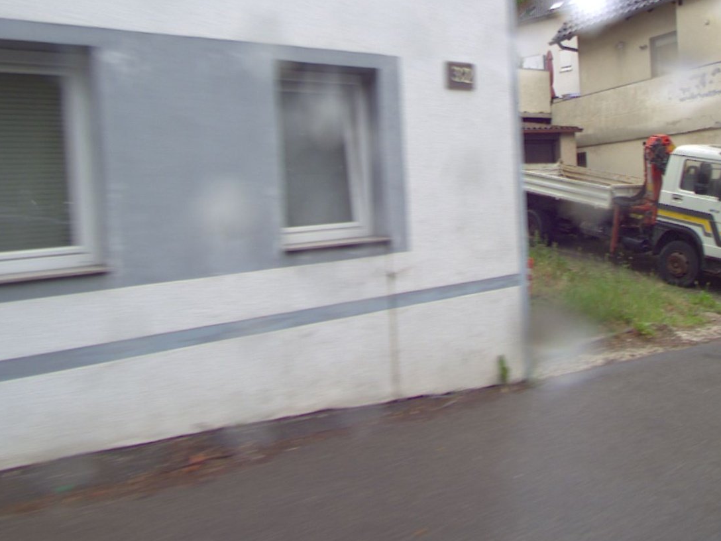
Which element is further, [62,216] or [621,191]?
[621,191]

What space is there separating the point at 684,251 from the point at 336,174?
7770 mm

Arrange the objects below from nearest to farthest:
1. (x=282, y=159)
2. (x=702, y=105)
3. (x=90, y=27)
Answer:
1. (x=90, y=27)
2. (x=282, y=159)
3. (x=702, y=105)

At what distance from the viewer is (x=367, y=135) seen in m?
5.01

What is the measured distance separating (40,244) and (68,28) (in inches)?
47.2

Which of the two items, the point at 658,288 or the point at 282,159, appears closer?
the point at 282,159

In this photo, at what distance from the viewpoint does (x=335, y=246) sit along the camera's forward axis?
4638mm

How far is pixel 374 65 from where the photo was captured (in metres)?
4.78

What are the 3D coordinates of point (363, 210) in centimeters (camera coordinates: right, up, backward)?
(3, 45, -507)

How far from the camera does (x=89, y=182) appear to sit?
3982 millimetres

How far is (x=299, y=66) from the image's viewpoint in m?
4.65

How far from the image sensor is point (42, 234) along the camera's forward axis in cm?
392

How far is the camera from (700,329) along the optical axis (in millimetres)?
7590

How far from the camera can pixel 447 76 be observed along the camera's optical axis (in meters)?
5.12

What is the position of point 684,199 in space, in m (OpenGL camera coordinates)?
(5.38, 1.13, -10.52)

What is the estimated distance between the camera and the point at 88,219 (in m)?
4.02

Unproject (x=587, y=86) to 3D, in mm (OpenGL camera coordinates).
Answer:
(6805, 5302, -19003)

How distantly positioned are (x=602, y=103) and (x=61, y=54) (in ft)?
51.7

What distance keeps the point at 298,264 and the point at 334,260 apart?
0.29 metres

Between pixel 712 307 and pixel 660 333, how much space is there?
92.5 inches

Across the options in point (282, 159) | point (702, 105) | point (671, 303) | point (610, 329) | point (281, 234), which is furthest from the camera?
point (702, 105)

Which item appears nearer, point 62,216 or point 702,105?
point 62,216

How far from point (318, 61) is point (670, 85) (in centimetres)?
1317
